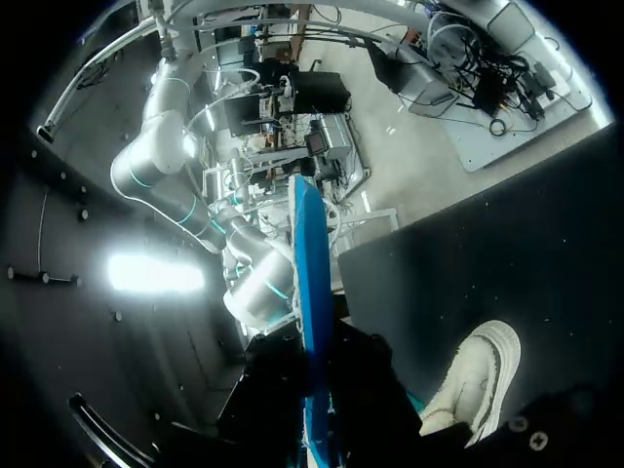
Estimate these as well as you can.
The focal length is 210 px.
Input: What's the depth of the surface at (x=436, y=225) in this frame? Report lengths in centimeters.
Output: 25.9 centimeters from the camera.
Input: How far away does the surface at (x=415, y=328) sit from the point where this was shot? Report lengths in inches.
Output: I'd say 13.4 inches.
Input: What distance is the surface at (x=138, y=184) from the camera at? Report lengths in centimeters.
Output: It's about 36.8 centimeters away.
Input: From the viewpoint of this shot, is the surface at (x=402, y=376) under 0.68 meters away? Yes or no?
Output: yes
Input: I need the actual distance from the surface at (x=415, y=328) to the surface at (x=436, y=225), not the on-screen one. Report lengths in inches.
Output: Roughly 8.5 inches in a straight line.
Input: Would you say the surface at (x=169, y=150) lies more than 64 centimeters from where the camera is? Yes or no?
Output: no
